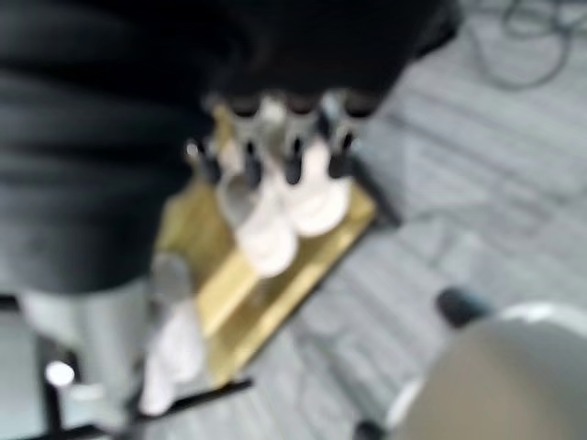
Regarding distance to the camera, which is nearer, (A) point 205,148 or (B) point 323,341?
(A) point 205,148

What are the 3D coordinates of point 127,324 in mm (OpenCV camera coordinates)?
(-59, 35, 112)

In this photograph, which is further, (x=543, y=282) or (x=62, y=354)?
(x=543, y=282)

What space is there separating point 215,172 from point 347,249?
1.858 feet

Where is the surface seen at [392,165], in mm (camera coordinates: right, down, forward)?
(263, -161, 679)

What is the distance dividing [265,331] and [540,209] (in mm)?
575

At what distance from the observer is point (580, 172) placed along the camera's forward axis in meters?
0.502

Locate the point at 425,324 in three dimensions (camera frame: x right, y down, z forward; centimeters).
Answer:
(28.7, 18.0, 57.3)

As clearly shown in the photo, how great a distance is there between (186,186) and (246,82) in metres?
0.033

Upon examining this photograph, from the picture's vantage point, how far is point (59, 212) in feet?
0.221

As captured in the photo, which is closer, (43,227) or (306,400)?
(43,227)

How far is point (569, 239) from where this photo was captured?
0.490 metres

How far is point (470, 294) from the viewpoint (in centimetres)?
53.8

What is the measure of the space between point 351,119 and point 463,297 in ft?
1.783

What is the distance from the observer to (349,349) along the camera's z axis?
0.639 metres

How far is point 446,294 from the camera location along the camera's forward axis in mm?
550

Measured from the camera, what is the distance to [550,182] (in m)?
0.521

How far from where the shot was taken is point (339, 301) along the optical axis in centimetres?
67.3

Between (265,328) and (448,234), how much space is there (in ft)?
1.411

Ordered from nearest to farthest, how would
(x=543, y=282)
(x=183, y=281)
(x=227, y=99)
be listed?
(x=227, y=99)
(x=183, y=281)
(x=543, y=282)

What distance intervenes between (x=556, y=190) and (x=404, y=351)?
403 mm

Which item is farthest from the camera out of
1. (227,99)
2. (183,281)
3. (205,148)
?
(183,281)

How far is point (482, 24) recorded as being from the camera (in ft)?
2.056
